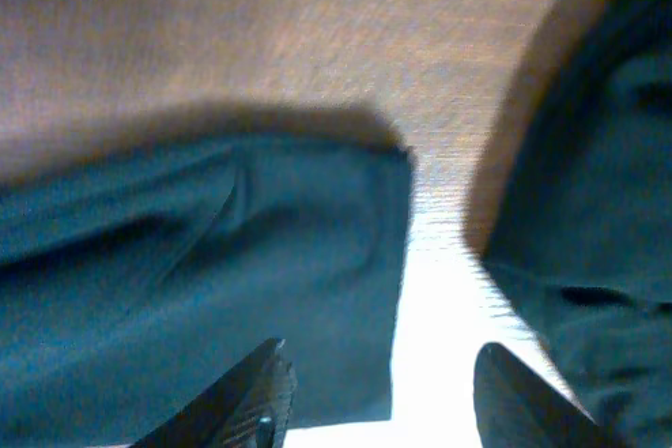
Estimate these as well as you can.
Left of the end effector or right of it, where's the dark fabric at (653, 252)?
Right
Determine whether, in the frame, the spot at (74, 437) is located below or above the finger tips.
Below
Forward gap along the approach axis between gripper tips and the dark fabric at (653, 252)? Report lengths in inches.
2.9 inches
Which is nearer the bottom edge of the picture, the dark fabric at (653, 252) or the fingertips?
The fingertips
